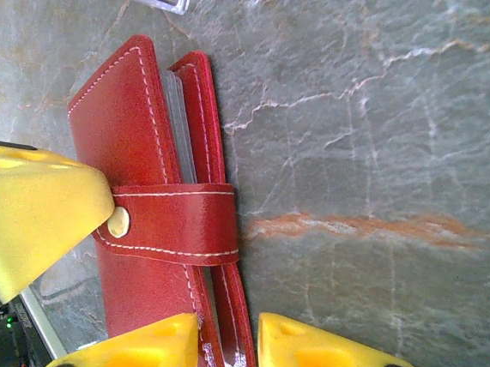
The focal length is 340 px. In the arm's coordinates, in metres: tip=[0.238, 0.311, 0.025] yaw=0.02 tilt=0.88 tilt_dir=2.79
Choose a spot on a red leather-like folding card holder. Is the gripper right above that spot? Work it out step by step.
Red leather-like folding card holder: at (143, 164)
Going straight down, the gripper lands at: (240, 323)
Error right in the image ≈ -0.028 m
Error up in the image ≈ 0.046 m
Image right, in the arm's axes = (cos(yaw), sin(yaw)) = (cos(0.02), sin(0.02)) = (1.000, 0.020)
Image up, in the arm's axes = (-sin(yaw), cos(yaw)) = (-0.020, 1.000)
Move = error right * image right + error up * image up = -0.028 * (1.000, 0.020) + 0.046 * (-0.020, 1.000) = (-0.029, 0.045) m
Goal = tip + move = (0.238, 0.311) + (-0.029, 0.045) = (0.209, 0.356) m
Length of the move = sqrt((-0.029)^2 + 0.045^2) = 0.054 m
Lined up (within 0.02 m)? 0.054 >= 0.02, so no
